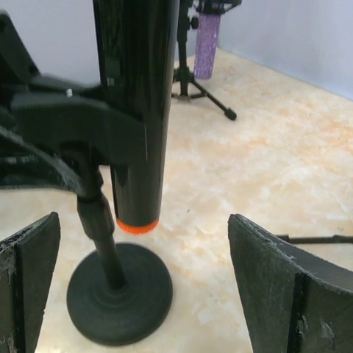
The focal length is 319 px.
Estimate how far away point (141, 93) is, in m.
0.153
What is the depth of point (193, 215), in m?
0.408
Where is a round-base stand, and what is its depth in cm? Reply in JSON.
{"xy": [118, 298], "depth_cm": 31.8}
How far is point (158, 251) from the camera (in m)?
0.372
